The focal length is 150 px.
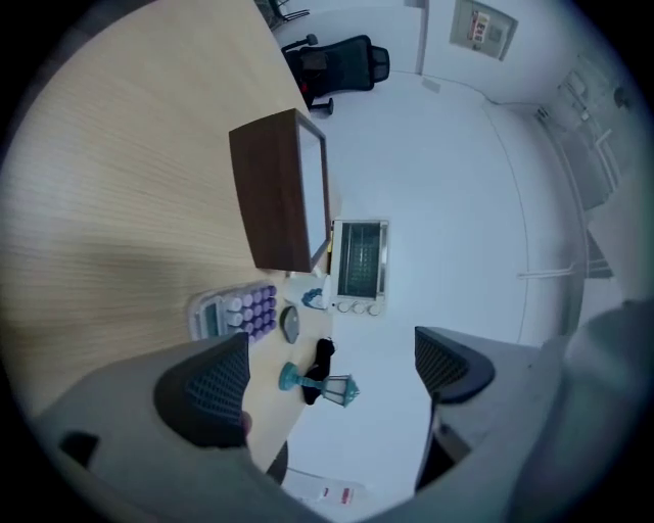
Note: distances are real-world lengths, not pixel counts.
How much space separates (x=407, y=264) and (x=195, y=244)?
36.71 inches

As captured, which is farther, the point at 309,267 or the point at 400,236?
the point at 400,236

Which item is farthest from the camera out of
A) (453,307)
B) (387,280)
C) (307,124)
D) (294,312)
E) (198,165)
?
(453,307)

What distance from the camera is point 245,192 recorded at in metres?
0.185

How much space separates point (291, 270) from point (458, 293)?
1.015 metres

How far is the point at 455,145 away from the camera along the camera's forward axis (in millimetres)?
792

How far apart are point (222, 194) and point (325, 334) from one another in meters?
0.753

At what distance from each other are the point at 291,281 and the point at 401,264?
727 millimetres

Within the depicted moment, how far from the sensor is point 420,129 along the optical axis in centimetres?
85.7

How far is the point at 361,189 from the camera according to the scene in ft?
3.066

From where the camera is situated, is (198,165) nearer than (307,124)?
Yes

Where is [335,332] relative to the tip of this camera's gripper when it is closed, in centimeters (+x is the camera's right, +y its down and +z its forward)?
(3.7, 40.2, 79.8)

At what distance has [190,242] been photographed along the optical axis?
134 millimetres

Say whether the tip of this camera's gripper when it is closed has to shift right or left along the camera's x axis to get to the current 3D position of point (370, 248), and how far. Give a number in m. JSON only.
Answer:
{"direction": "right", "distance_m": 0.166}

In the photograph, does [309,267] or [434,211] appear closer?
[309,267]

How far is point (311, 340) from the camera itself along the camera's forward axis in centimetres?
53.8

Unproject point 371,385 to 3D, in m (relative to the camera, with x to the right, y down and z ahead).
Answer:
(0.284, 0.836, 0.836)

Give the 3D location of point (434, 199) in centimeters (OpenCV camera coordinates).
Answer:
(66.7, -37.7, 82.5)

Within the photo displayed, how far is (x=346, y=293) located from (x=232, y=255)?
1.685ft

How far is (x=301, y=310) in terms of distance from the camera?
0.445m

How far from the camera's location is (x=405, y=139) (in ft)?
2.895

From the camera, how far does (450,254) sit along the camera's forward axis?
789 mm

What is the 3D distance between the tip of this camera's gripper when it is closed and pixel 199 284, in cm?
16.5

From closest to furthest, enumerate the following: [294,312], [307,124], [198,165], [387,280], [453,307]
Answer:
[198,165] < [307,124] < [294,312] < [387,280] < [453,307]

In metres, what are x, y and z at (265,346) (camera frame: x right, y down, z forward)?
(-0.126, 0.175, 0.272)

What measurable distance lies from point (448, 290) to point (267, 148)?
105.5 centimetres

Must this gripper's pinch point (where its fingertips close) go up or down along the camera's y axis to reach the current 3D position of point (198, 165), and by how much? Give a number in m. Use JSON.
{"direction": "up", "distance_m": 0.156}
